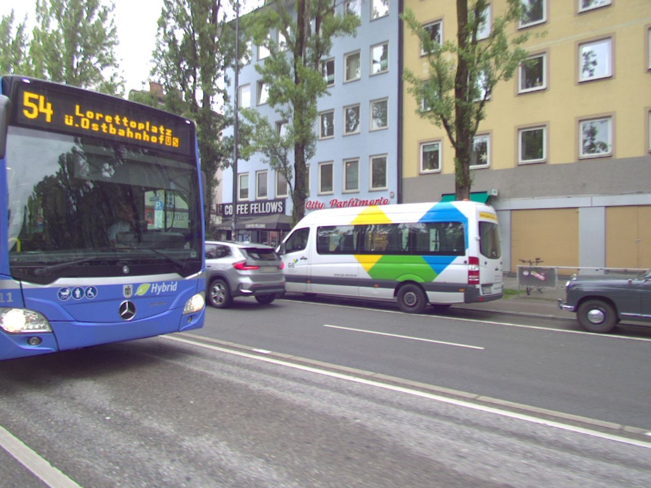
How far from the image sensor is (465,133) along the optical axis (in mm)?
16076

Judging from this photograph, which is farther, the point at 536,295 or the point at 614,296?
the point at 536,295

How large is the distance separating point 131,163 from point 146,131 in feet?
1.56

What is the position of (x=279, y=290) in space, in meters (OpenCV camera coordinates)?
(-1.03, 1.02, 10.33)

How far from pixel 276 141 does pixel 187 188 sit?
14047 mm

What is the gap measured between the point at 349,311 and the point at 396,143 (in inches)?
572

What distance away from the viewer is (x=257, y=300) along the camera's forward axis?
10.3 metres

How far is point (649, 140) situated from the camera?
1824cm

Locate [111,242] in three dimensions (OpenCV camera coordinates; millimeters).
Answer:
(-2498, -14, 5217)

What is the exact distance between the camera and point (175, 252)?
220 inches

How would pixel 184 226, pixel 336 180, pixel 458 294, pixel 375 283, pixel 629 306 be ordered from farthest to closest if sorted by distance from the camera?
1. pixel 336 180
2. pixel 375 283
3. pixel 458 294
4. pixel 629 306
5. pixel 184 226

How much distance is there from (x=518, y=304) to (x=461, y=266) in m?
3.79

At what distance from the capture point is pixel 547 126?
2019 centimetres

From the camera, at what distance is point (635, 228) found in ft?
60.4

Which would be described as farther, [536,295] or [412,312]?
[536,295]

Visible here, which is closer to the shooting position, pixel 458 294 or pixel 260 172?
pixel 458 294

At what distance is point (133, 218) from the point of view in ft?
22.3

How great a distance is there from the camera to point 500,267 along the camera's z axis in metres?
11.2

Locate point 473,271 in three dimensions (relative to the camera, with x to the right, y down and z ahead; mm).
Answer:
(3123, 565, 10311)

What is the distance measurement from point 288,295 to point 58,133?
21.5 feet

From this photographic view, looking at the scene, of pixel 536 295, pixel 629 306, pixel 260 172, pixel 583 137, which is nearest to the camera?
pixel 629 306

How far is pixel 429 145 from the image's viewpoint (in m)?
23.2

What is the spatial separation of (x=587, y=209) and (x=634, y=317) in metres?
11.6
